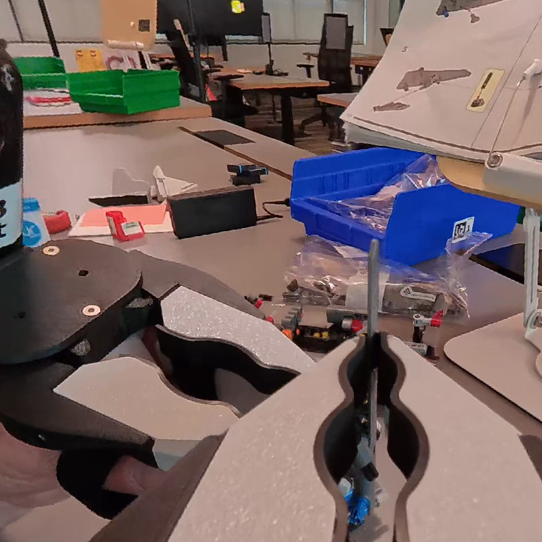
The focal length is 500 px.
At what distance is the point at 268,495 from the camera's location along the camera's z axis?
0.077 metres

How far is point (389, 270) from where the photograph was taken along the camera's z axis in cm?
58.6

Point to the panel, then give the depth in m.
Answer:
[373,288], 0.156 m

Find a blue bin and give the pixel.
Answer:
(356, 190)

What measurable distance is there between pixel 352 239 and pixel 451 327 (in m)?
0.200

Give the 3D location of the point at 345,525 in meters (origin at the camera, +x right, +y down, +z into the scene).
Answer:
(0.011, 0.039, 0.070)

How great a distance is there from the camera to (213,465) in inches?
3.35

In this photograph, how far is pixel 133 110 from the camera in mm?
1851

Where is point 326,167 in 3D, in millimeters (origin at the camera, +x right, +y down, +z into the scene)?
(89, -140, 786)

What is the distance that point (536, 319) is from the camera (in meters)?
0.456

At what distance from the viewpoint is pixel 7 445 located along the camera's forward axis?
0.199 metres

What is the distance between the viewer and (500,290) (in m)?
0.577

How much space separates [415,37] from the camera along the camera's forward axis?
501mm
